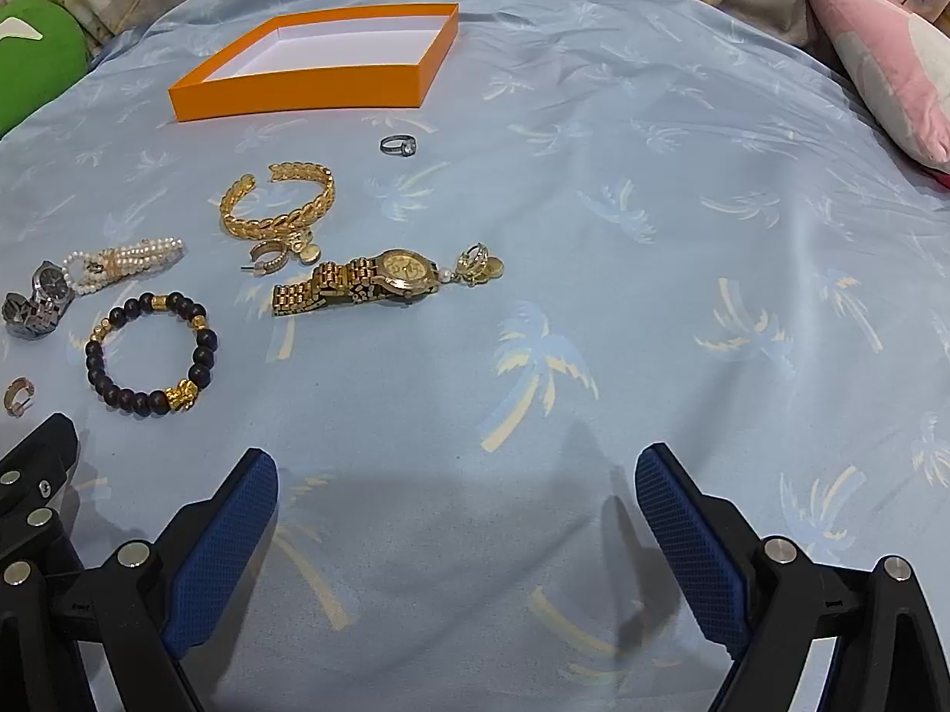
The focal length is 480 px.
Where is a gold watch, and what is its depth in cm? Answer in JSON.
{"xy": [406, 276], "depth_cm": 17.3}
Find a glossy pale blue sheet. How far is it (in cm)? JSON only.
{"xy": [733, 279], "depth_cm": 18.1}
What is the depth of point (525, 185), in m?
0.227
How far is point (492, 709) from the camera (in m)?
0.085
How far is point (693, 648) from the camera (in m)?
0.091
